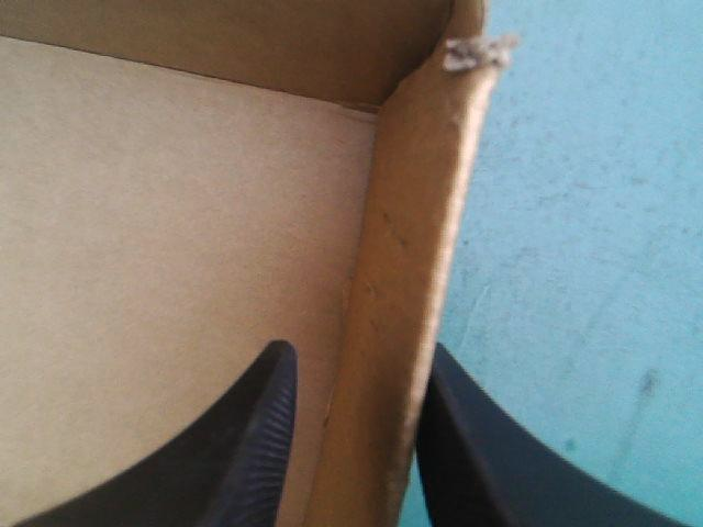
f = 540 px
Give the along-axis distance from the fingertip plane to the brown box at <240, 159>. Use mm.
72
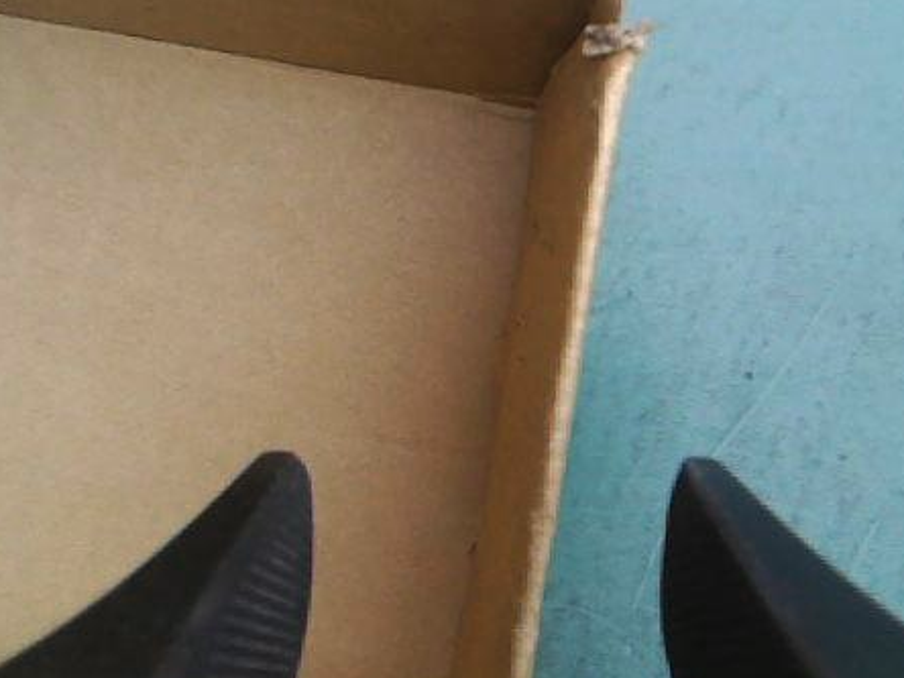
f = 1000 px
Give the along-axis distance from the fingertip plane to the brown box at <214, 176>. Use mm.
149
